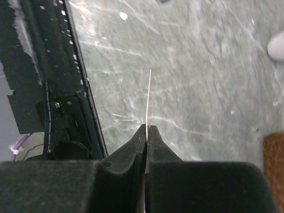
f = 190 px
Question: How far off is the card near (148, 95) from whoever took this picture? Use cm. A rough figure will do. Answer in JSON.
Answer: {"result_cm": 30}

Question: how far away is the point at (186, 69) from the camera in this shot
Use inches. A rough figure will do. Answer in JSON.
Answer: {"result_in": 11}

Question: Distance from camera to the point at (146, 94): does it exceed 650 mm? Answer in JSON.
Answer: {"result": false}

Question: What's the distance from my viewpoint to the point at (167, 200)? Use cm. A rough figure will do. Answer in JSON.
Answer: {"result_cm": 3}

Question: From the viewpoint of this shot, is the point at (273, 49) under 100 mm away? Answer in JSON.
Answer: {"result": false}

